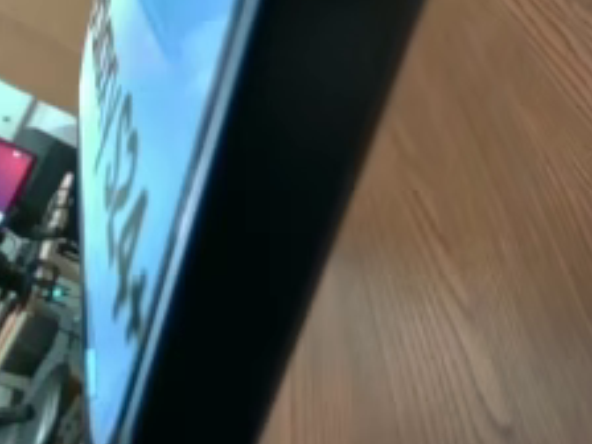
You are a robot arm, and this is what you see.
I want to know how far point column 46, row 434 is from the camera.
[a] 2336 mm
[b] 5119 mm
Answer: a
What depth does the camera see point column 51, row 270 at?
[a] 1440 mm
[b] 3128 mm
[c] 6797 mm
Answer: b
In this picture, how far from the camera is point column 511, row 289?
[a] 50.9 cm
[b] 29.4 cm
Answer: a
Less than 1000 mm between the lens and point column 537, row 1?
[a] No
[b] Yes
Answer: b
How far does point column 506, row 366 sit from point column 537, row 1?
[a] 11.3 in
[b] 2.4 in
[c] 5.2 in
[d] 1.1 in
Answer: a
